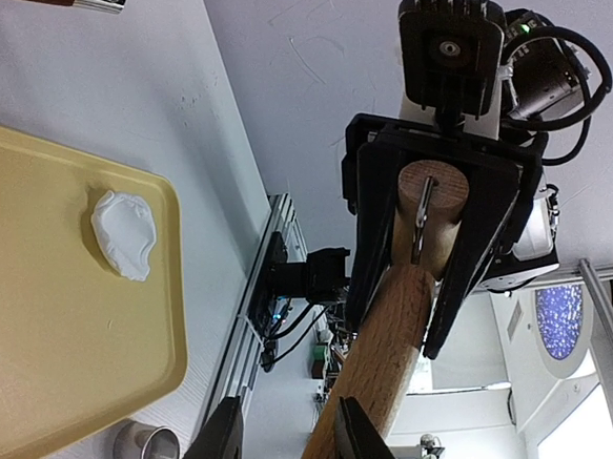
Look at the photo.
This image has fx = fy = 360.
Q: Camera-to-surface at 233,400 range, in cm?
A: 9.0 cm
Q: How much more distant than the surface at 473,160 is the surface at 143,414, in cm?
A: 14.2 cm
Q: Distance from camera: which is greater, the surface at 141,194 or the surface at 100,50?
A: The surface at 141,194
Q: What is the direct line distance between the surface at 195,95 and the surface at 141,194, in cm?
A: 18.1 cm
Q: Now determine: the surface at 431,394 or the surface at 195,95, which is farther from the camera?
A: The surface at 431,394
Q: How much distance lies between the surface at 100,50 and the surface at 431,394, point to point, in cm?
A: 463.1 cm
